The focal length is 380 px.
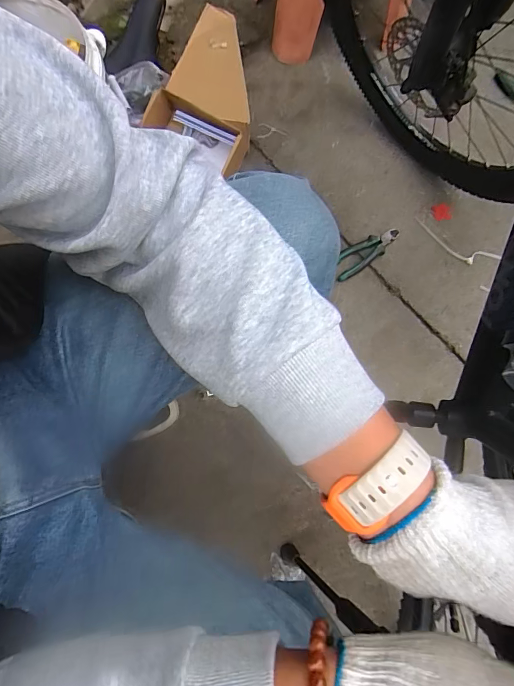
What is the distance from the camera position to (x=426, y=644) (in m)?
0.202

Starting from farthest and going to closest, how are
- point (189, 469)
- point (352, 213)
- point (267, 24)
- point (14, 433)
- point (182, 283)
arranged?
point (267, 24)
point (352, 213)
point (189, 469)
point (14, 433)
point (182, 283)

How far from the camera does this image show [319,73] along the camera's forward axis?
2.887 feet

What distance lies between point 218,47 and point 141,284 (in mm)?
793

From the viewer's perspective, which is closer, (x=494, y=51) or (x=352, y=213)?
(x=494, y=51)

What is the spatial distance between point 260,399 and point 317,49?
104.5 cm

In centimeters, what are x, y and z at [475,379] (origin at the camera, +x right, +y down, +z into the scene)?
(22.5, 3.7, 39.4)

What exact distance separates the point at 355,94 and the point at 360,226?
30.1 centimetres

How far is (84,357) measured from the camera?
333mm

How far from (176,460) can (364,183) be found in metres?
0.673

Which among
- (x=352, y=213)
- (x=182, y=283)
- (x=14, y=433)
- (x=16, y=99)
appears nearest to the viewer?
(x=16, y=99)

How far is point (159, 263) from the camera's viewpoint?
0.227 m

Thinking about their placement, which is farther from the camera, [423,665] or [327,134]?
[327,134]

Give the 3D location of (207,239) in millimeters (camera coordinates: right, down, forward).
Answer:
(-29, -60, 221)

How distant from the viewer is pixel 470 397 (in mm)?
402

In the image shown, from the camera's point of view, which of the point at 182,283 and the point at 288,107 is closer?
the point at 182,283

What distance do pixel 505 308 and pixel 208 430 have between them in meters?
0.496

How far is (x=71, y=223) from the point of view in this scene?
216mm

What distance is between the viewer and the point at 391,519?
0.206 metres

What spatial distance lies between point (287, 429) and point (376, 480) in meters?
0.056

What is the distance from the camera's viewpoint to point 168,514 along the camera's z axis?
641mm

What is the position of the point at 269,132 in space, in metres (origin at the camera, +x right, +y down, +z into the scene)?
(0.027, -0.464, 0.844)

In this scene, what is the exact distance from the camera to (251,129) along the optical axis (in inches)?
33.25
